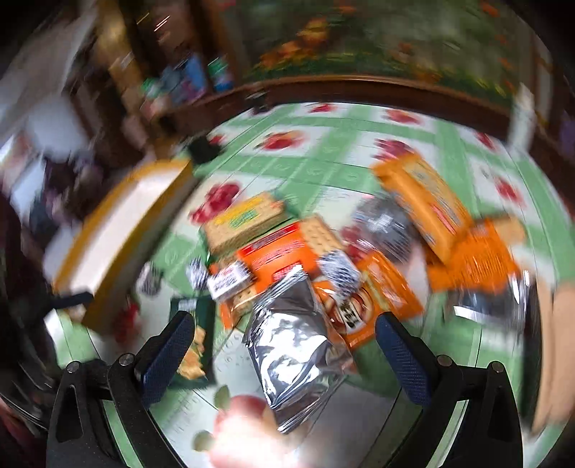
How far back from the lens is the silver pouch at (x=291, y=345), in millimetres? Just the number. 133
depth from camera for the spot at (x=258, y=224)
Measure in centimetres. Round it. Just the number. 22
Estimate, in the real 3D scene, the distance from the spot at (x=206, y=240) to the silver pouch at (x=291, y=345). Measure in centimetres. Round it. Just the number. 15
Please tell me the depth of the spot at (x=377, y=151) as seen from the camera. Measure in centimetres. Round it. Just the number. 30
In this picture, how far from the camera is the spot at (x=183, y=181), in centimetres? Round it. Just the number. 30
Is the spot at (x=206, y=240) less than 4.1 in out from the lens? No
